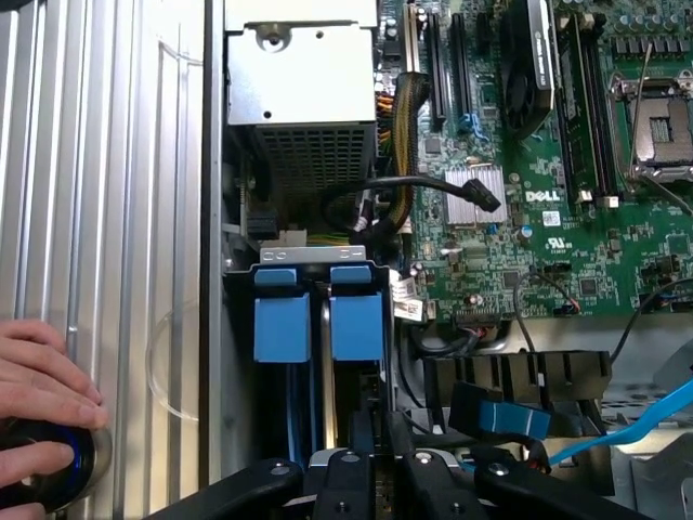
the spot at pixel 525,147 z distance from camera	33.4 cm
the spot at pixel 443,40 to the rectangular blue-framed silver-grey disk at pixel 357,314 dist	27.3 cm
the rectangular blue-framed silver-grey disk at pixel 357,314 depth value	17.6 cm
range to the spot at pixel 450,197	32.0 cm
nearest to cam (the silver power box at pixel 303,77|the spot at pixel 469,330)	The silver power box at pixel 303,77
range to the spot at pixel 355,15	18.4 cm
